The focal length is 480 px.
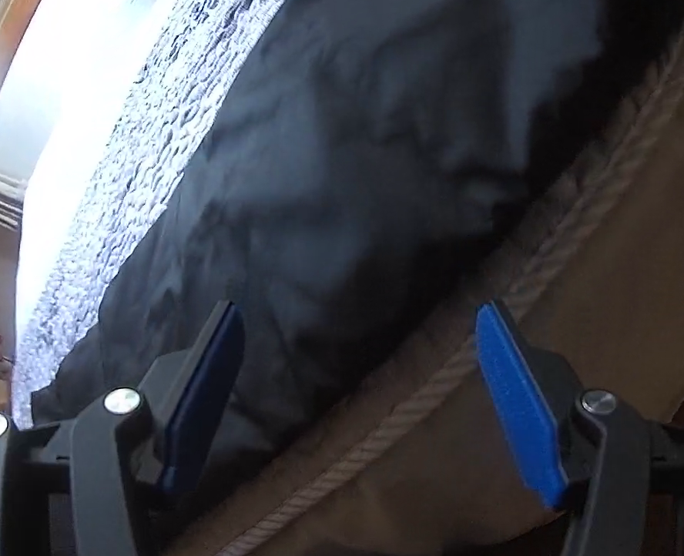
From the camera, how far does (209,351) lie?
3.90 inches

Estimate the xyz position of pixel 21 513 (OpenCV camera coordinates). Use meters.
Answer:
(-0.052, 0.041, 0.057)

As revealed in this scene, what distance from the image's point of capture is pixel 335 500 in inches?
7.90

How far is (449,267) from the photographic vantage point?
0.486 feet

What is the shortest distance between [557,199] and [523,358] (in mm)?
75

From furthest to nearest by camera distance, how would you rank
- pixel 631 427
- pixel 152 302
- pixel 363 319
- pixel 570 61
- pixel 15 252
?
pixel 15 252
pixel 152 302
pixel 363 319
pixel 570 61
pixel 631 427

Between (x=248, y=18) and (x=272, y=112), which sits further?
(x=248, y=18)

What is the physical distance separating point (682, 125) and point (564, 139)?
0.176 feet

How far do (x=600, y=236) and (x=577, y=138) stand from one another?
34 millimetres

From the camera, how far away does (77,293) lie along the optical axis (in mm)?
582

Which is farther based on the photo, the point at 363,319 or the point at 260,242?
the point at 260,242

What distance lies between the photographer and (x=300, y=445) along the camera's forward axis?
201 millimetres

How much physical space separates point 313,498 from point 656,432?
6.24 inches

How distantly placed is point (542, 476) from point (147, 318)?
255 millimetres

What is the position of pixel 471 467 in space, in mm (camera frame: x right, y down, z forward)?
(58, 90, 203)

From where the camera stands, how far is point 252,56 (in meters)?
0.230

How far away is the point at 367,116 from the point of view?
0.515 ft

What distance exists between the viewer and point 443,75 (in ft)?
0.451

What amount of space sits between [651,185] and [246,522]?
231mm

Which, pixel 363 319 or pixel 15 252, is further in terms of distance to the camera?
pixel 15 252

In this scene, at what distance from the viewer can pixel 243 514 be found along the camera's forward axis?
8.55 inches

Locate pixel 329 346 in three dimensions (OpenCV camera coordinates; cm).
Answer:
(-0.5, 2.4, 16.9)

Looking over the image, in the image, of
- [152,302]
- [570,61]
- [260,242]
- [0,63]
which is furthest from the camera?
[0,63]
